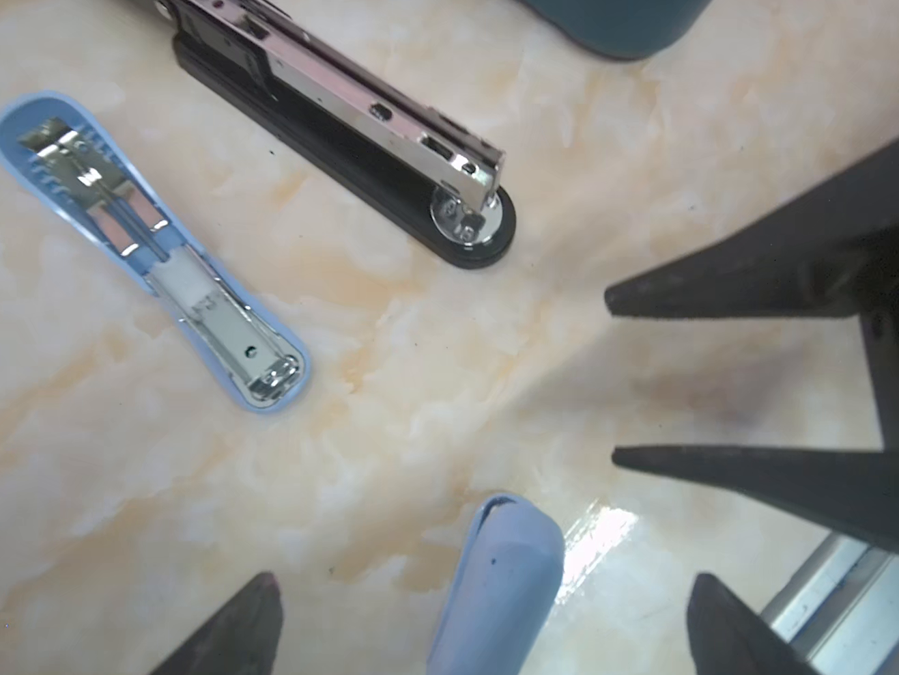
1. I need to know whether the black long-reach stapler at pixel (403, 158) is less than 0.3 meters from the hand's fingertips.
yes
